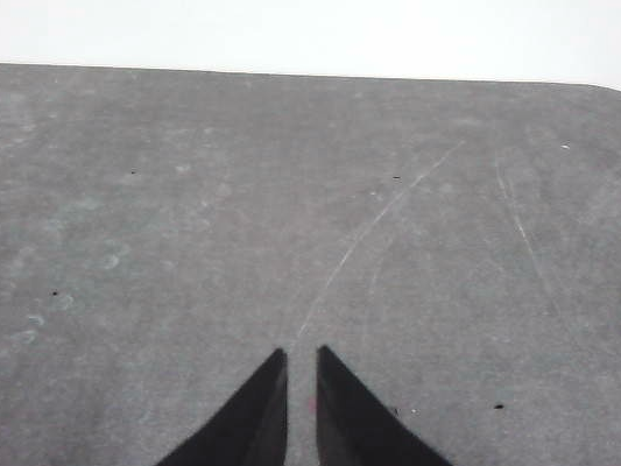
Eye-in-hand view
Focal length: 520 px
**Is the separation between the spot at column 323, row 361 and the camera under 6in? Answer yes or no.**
Yes.

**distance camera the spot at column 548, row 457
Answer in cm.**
24.1cm or so.

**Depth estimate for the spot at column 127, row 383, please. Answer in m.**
Estimated at 0.259m.

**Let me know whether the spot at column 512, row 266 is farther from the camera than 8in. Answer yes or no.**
Yes.

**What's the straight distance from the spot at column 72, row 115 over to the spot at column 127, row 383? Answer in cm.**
Approximately 37.2cm.

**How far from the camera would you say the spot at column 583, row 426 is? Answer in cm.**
25.6cm from the camera.

